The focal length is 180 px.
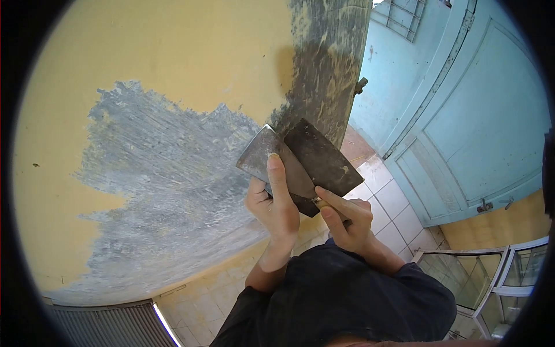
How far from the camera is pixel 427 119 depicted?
81.6cm

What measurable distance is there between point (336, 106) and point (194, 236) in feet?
1.471

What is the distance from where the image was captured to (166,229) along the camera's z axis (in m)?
0.289

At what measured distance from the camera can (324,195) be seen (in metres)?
0.248

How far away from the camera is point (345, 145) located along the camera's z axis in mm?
1893

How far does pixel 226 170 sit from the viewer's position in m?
0.255

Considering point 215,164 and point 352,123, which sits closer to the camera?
point 215,164

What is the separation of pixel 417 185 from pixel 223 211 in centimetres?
148.8

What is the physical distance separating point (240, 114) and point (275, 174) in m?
0.089

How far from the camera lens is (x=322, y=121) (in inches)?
11.54

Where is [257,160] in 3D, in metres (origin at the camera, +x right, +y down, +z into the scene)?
(-0.036, -0.018, 0.238)

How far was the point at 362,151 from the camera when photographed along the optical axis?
192.4cm

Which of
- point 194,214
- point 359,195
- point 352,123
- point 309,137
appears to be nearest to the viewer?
point 309,137

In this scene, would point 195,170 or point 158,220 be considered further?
point 158,220

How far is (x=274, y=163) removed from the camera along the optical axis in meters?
0.231

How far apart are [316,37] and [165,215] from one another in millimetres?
334

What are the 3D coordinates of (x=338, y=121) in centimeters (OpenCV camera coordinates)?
(10.3, -10.1, 32.4)

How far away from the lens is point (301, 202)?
0.907ft

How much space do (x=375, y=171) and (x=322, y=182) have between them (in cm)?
152.7

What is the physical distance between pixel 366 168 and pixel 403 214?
585 millimetres

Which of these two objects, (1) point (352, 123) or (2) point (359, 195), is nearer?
(2) point (359, 195)

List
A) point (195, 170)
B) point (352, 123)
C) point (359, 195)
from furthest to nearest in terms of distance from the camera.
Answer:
point (352, 123)
point (359, 195)
point (195, 170)

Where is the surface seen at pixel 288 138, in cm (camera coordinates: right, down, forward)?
(0.5, -5.1, 25.1)
